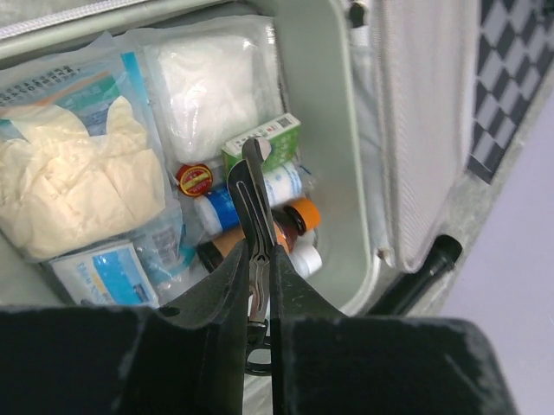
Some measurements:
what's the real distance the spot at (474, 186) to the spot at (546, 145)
I get 0.179 metres.
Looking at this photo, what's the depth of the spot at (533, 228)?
0.558 metres from the camera.
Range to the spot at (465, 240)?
Depth: 0.568 metres.
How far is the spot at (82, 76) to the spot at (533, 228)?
Approximately 0.663 metres.
